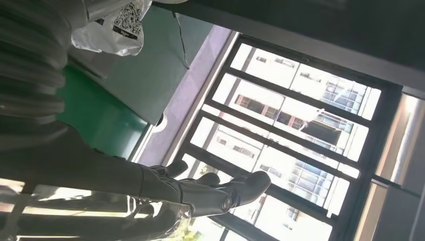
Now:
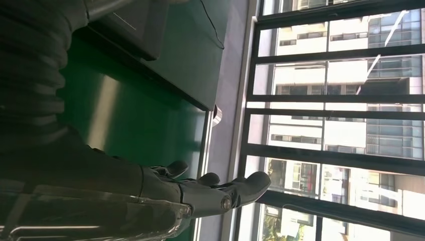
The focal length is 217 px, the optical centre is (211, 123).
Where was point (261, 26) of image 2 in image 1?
[243, 40]
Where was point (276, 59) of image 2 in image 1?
[245, 76]
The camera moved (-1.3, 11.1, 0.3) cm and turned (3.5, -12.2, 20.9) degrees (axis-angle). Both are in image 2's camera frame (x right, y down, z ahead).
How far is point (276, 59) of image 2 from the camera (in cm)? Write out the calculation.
In image 1: (245, 76)
Lens distortion: small
With the camera's turn undone = (245, 76) rotated by (-3.5, 12.2, -20.9) degrees = (275, 70)
Shift in y = 70 - 59 = 11 px
Pixels from centre = 70 - 123 = -53 px
Depth = (focal length × move down - pixels from centre × move ahead) / shift = (217 × 11.1 - (-53) × 0.3) / 11 = (2408.7 - (-15.9)) / 11 = 2424.6 / 11 = 220.4 cm
